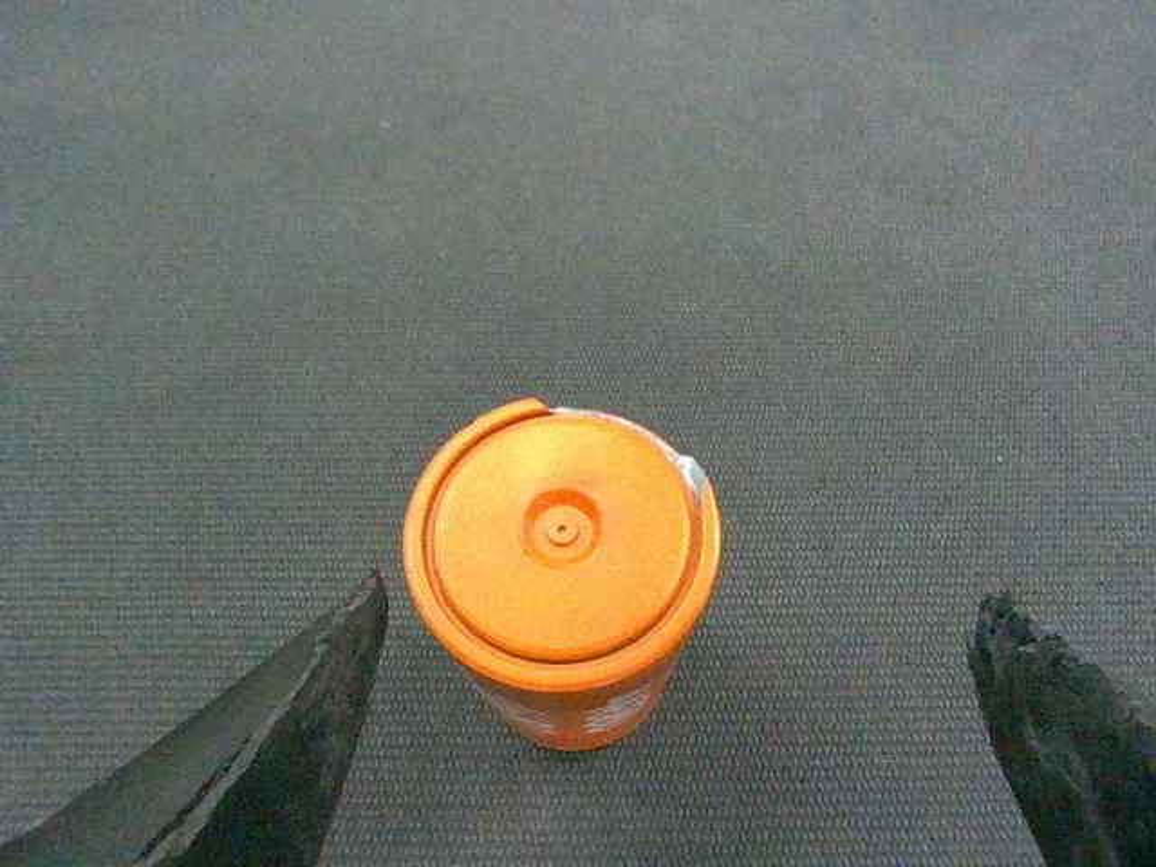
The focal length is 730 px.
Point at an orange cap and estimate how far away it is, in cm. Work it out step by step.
Pixel: (560, 568)
Edge pixels: (413, 494), (688, 635)
Size in pixels = √((688 - 413)² + (635 - 494)²) = 309 px
Real size ≈ 4.3 cm
Distance from the camera = focal length × real size / size in pixels = 730 × 4.3 / 309 = 10.2 cm
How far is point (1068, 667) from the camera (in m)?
0.083
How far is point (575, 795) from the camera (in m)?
0.160
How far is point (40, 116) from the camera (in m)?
0.287
